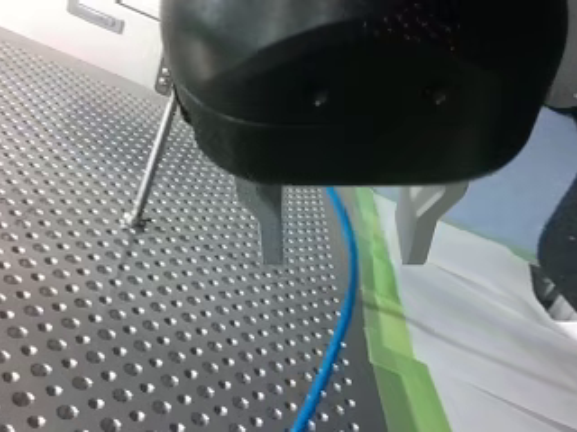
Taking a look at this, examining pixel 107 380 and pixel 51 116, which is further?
pixel 51 116

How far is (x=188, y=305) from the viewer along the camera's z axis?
35.9 cm

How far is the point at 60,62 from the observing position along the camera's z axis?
72.2 centimetres

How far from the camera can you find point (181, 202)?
495 millimetres

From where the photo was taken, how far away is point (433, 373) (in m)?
0.411

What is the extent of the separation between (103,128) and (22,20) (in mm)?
754

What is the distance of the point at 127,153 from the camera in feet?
1.786

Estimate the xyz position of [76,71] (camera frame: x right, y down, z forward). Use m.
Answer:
(-0.270, -0.185, 0.715)

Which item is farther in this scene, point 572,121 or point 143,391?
point 572,121

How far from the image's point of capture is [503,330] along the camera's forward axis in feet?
1.858

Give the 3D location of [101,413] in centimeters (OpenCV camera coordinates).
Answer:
(-8.7, 9.2, 25.7)

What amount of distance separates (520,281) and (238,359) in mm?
560

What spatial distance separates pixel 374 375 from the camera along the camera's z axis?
373 millimetres

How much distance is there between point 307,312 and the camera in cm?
41.2

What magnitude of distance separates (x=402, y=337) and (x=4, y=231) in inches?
11.78

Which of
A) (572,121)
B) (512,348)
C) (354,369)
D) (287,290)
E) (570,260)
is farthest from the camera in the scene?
(572,121)

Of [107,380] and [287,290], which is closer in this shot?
[107,380]

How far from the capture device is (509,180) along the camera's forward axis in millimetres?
1046

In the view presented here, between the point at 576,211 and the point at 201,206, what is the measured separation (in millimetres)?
579

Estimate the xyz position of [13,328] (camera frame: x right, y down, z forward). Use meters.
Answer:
(-0.140, 0.058, 0.283)

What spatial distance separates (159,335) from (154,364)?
0.86 inches

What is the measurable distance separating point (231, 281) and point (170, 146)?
0.253 metres

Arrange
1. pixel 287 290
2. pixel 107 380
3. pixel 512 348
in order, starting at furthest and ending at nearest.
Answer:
pixel 512 348 > pixel 287 290 > pixel 107 380
